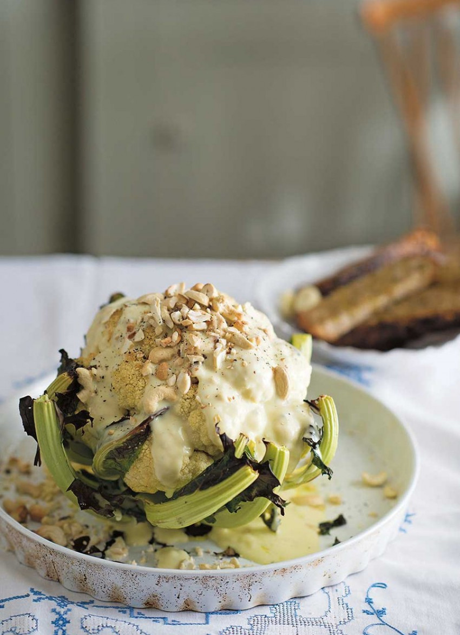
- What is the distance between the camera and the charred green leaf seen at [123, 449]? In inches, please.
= 27.5
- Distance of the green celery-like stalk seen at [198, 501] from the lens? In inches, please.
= 27.1
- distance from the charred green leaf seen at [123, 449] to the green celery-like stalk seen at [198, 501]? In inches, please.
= 2.3
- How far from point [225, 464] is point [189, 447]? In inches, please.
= 1.3
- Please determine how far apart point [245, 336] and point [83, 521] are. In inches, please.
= 6.7
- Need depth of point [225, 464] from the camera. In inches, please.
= 27.0
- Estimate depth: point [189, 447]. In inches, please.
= 27.8
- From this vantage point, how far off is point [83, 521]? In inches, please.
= 29.8
